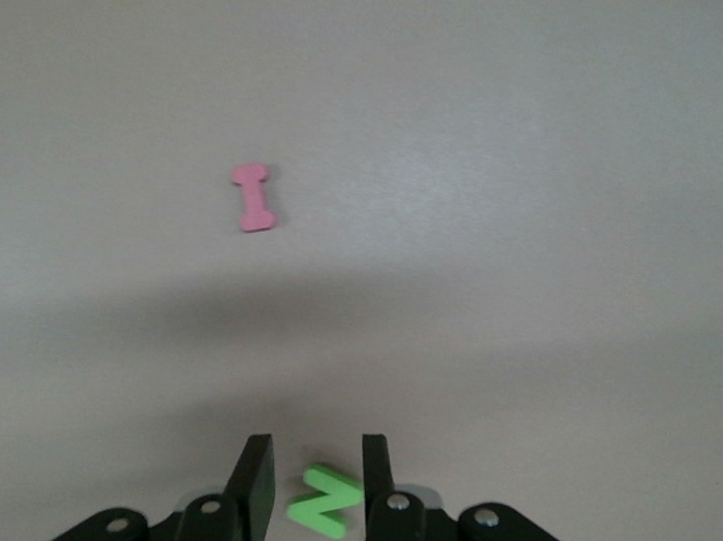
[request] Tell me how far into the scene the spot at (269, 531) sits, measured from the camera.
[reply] 199 mm
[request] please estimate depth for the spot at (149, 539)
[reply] 109 mm
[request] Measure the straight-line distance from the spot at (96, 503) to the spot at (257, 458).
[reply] 108 mm
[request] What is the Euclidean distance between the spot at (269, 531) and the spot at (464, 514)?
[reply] 117 mm
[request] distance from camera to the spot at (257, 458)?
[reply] 139 mm
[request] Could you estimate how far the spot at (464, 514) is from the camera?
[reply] 112 mm
